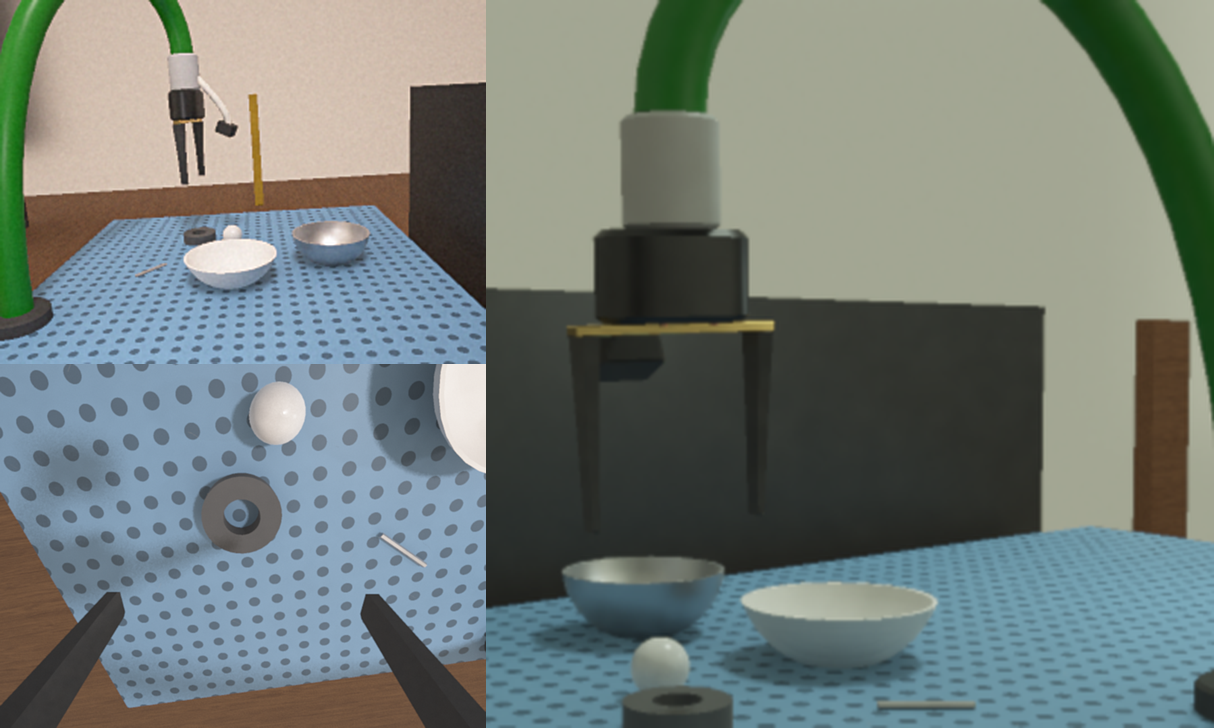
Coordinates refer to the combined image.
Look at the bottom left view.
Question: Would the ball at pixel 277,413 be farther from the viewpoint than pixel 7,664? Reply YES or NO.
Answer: NO.

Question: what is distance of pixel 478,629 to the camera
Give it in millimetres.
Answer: 301 millimetres from the camera.

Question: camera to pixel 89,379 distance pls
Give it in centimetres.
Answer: Its depth is about 18.1 centimetres.

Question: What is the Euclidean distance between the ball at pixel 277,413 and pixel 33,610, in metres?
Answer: About 1.563 metres.

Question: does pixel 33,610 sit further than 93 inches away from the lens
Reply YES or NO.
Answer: NO.

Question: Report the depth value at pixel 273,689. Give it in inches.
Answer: Roughly 60.8 inches from the viewpoint.

